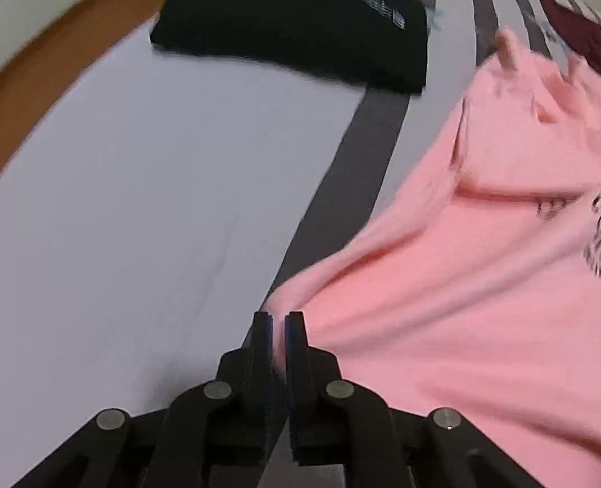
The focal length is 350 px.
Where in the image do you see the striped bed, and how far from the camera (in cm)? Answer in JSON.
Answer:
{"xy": [119, 227], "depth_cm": 21.3}

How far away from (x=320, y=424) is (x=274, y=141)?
212mm

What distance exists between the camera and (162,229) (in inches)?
8.41

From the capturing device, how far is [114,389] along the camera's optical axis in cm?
17.0

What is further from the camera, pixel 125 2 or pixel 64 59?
pixel 125 2

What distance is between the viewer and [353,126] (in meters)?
0.256

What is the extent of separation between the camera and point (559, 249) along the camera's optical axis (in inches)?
6.92

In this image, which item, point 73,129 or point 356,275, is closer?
point 356,275

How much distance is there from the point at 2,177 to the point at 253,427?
1.060 feet

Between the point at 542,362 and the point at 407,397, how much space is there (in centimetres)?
8.5

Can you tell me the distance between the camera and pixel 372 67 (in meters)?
0.274

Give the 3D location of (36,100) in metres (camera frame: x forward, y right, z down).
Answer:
(0.925, -0.979, -0.529)

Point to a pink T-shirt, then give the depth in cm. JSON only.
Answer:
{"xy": [513, 283], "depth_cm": 17.3}

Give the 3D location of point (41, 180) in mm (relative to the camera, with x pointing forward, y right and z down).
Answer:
(226, -215, -51)

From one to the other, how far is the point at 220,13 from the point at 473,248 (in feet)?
0.974

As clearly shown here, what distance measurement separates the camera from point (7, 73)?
3.071 ft

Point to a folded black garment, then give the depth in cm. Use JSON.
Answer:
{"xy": [293, 25], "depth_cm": 27.1}

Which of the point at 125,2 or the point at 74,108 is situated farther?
the point at 125,2

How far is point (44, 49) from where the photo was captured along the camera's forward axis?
1036mm

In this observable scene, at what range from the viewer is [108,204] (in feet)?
0.721
